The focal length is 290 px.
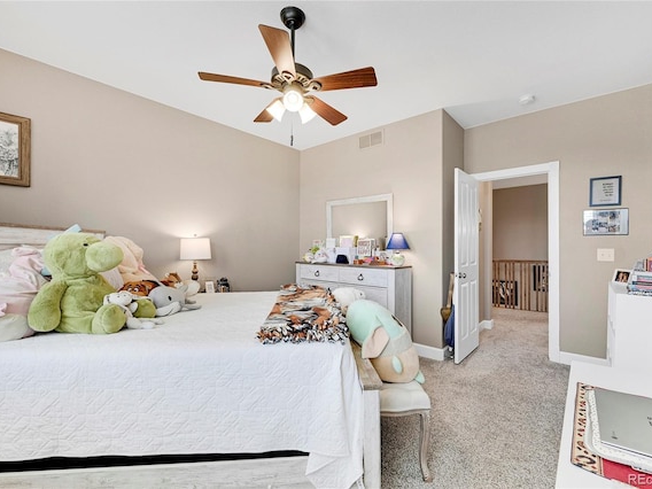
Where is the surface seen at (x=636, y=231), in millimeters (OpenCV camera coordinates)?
(2871, -122, 2609)

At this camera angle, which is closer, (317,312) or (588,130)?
(317,312)

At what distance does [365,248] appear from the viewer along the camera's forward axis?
148 inches

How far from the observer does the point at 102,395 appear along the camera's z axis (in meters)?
1.26

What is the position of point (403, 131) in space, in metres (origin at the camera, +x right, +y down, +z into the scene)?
(0.93, -1.35, 3.47)

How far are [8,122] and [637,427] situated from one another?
3905mm

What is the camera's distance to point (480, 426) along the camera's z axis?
1974 millimetres

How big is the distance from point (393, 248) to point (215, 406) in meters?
2.53

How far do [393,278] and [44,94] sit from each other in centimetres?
354

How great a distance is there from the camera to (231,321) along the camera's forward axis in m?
1.77

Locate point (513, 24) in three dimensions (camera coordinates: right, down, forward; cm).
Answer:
(125, -146, 191)

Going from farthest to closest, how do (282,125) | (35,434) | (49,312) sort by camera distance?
(282,125) > (49,312) > (35,434)

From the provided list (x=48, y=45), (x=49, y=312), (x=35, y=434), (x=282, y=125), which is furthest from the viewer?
(x=282, y=125)

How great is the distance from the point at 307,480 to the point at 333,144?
12.6 ft

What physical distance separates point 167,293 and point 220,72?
1890mm

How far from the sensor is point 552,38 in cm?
202

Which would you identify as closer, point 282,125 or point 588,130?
point 588,130

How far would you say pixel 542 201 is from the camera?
597 cm

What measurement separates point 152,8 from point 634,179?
13.5 feet

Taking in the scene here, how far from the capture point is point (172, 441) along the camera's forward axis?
4.19 feet

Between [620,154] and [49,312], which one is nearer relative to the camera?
[49,312]

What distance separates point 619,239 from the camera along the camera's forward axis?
269 centimetres

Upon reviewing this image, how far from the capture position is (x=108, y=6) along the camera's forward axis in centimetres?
189
